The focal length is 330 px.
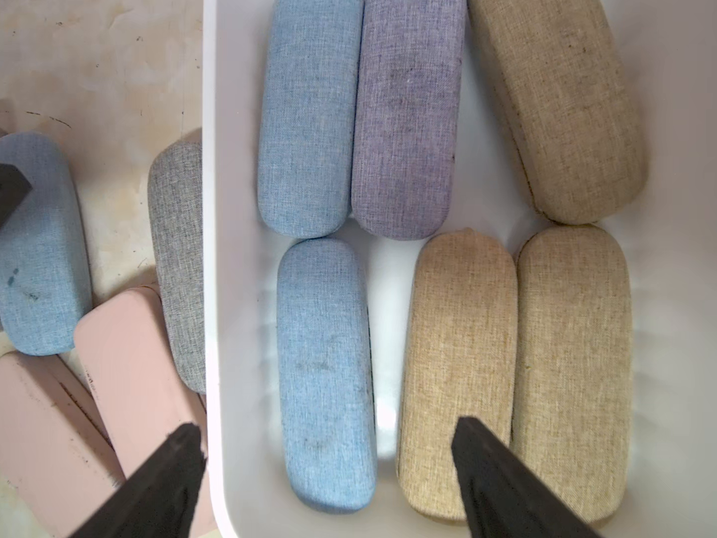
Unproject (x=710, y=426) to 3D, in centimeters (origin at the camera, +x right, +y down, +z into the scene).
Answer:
(16.2, 6.8, 17.6)

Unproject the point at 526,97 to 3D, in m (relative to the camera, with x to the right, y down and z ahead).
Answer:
(0.094, -0.091, 0.200)

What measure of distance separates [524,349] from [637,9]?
18.9 centimetres

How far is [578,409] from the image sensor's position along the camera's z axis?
0.657ft

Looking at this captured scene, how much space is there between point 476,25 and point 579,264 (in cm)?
14.8

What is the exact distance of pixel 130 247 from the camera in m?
0.253

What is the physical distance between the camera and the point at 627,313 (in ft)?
0.679

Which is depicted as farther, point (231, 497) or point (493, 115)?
point (493, 115)

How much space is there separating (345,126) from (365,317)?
11.2 cm

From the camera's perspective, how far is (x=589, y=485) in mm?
200

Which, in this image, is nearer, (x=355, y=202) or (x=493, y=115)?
(x=355, y=202)

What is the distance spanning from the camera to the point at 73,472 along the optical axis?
0.225 metres

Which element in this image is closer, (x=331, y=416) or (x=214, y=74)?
(x=214, y=74)

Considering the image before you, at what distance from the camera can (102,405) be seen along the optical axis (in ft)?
0.738

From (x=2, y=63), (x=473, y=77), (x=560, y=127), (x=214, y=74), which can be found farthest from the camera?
(x=2, y=63)

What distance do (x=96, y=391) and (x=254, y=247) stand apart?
6.12 inches

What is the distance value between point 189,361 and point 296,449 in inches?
3.50

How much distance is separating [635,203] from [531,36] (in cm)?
10.9

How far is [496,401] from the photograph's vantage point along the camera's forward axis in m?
0.199

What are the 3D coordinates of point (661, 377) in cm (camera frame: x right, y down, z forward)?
(16.1, 5.5, 20.1)

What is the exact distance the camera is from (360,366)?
8.08 inches

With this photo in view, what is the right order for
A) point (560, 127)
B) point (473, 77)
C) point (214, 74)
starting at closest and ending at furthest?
point (214, 74) < point (560, 127) < point (473, 77)

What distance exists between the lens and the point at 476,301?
0.198 m
